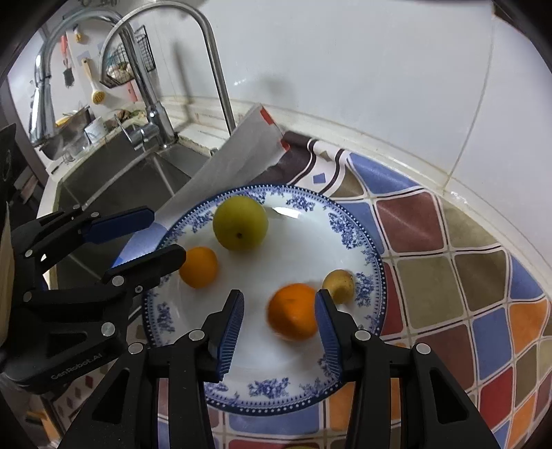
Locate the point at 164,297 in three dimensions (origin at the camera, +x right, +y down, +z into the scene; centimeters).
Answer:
(-10.4, 5.5, 16.8)

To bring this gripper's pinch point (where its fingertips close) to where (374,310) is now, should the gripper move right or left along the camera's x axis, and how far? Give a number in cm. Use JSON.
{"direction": "right", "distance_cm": 7.3}

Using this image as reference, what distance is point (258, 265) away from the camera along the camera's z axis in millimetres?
188

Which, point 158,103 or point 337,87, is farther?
point 158,103

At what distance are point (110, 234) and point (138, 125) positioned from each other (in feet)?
2.222

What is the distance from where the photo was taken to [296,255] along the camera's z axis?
18.9cm

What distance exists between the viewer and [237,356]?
143 millimetres

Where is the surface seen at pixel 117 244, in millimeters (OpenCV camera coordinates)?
(-242, 10, 252)

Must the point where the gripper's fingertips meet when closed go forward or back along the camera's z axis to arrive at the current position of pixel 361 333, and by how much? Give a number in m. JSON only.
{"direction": "back", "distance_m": 0.053}

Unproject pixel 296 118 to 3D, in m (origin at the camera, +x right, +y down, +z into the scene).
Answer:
(0.023, -0.157, 0.248)

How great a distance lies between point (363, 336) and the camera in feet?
0.242

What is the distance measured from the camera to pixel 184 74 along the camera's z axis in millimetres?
321

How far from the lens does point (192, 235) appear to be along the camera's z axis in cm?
20.6

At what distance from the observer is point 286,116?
0.836 feet

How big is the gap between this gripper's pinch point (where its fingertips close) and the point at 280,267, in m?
0.056

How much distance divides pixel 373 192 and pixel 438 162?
8.2 centimetres

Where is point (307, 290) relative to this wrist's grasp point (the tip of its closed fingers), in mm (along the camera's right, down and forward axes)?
(18, -1, 11)

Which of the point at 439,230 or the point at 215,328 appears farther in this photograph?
the point at 439,230

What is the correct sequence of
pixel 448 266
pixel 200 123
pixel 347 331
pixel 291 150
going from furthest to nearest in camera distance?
pixel 200 123, pixel 291 150, pixel 448 266, pixel 347 331

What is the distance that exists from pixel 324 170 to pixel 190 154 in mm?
249

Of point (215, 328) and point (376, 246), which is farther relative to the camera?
point (376, 246)

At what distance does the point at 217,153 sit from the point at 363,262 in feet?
0.571

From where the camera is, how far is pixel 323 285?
0.155 metres

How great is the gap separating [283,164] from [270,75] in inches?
4.98

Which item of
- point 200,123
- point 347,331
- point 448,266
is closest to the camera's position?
point 347,331

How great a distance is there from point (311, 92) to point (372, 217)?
16.1 centimetres

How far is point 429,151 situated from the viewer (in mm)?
159
